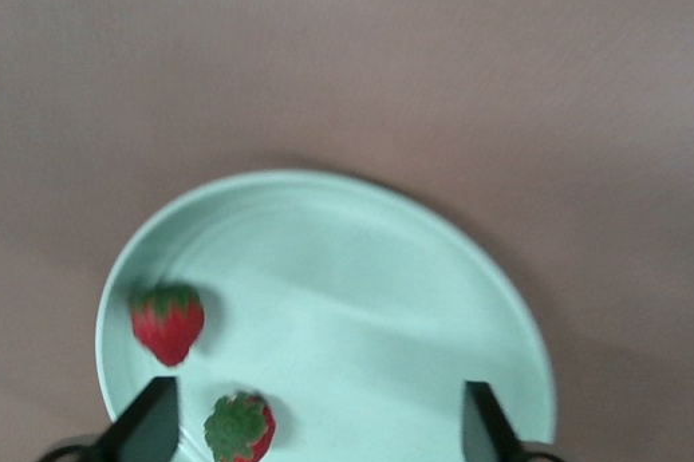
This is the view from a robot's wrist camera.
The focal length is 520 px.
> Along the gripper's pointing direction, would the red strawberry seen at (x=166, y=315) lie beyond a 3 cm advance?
Yes.
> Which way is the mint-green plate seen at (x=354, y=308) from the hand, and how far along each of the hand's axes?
The mint-green plate is 1.0 cm to the right, 1.7 cm up and 6.4 cm forward.
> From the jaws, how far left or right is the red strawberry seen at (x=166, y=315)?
Best guess: 7.2 cm to the left.
